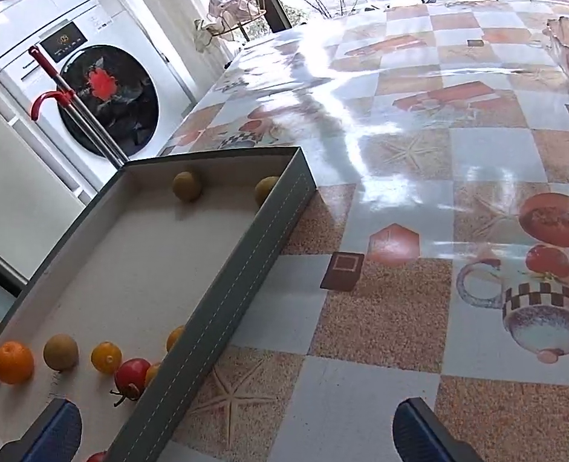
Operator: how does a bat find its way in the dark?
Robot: Many bats use echolocation, making calls and listening for the echoes.
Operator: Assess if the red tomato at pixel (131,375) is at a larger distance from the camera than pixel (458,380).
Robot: yes
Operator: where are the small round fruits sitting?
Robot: They're inside the grey-rimmed box.
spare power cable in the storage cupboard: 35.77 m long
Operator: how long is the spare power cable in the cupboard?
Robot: The spare power cable is 35.77 m long.
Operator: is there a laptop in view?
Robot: No, no laptop.
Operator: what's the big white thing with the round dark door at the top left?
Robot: a washing machine
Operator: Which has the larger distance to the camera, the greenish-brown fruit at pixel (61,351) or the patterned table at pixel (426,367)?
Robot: greenish-brown fruit
